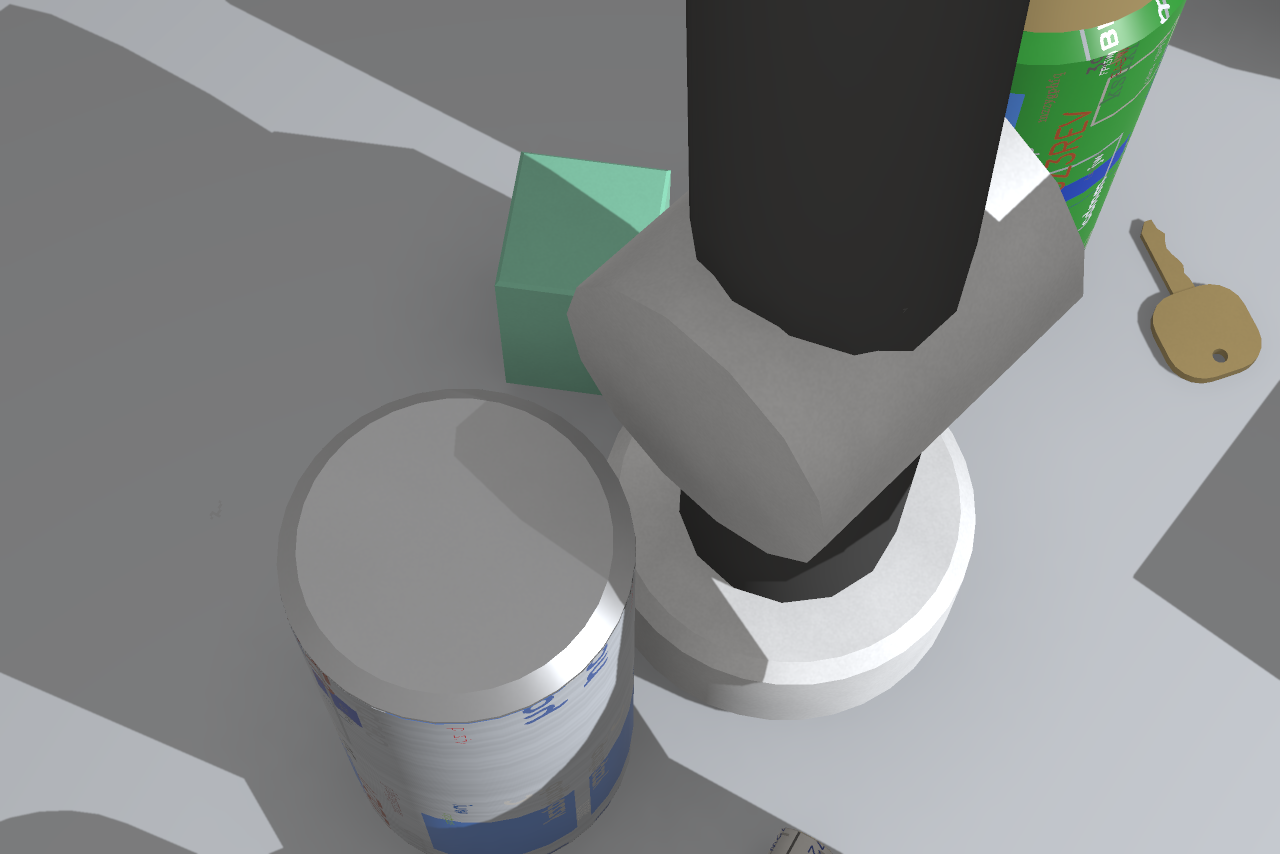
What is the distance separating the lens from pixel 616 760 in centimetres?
45.2

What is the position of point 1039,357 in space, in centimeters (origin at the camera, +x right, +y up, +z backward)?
(10.3, 1.8, -52.9)

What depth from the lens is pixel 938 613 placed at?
466mm

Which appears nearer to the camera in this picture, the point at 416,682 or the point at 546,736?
the point at 416,682

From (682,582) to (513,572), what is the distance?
0.098 m

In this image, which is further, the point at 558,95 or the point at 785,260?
the point at 558,95

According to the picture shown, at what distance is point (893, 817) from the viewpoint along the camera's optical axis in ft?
1.570

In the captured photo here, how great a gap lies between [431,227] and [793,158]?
0.252m

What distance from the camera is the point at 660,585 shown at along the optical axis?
465 millimetres

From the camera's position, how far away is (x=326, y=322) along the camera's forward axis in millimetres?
532

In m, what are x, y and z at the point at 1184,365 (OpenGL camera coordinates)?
(0.139, 0.016, -0.525)

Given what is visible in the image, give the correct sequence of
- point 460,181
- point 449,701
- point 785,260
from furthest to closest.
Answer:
point 460,181, point 449,701, point 785,260

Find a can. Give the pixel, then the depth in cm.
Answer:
[468, 618], 36.9 cm

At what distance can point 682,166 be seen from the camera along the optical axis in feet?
1.813

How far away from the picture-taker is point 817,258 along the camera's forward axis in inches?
12.90

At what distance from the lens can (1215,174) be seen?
1.814ft

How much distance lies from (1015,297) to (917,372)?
0.082 feet

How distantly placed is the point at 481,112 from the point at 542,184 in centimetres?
7.9
